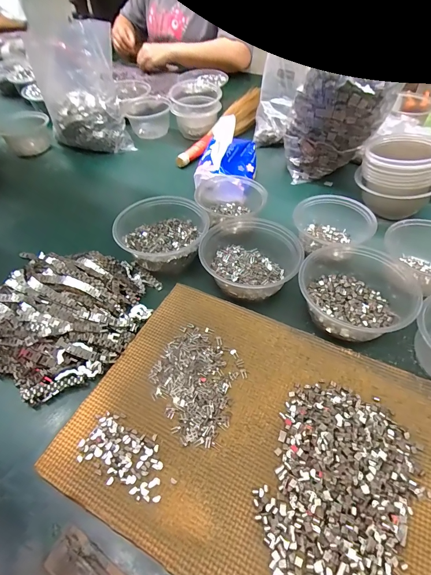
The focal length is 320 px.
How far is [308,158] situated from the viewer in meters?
0.607

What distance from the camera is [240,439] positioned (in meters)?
0.319

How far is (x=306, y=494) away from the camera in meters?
0.282

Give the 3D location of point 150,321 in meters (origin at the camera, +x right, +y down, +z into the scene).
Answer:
(-0.084, 0.044, 0.413)

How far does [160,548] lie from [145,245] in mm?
368

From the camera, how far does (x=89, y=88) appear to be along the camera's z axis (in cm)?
63.7

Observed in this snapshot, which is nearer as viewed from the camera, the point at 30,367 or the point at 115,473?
the point at 115,473

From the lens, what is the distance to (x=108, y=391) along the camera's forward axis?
35.2 centimetres

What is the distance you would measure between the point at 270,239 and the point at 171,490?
1.150ft

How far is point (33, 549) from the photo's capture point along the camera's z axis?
0.269m

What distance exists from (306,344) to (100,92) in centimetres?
65.2

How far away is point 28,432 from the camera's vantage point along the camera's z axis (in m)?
0.329

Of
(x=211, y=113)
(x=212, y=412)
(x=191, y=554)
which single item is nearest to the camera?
(x=191, y=554)

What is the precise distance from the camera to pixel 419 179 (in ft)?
1.630

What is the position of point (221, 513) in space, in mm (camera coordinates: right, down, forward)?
(5, 196, 277)

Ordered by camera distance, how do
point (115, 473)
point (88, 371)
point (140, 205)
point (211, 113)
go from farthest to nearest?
point (211, 113) → point (140, 205) → point (88, 371) → point (115, 473)

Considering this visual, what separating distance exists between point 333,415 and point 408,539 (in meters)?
0.105

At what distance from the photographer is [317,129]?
568 millimetres

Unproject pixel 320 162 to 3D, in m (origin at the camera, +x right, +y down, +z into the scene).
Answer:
(0.200, -0.237, 0.609)

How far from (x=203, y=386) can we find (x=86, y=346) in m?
0.145

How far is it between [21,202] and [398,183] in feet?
2.299

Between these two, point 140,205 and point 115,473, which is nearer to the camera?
point 115,473

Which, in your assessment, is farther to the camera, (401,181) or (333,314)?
(401,181)
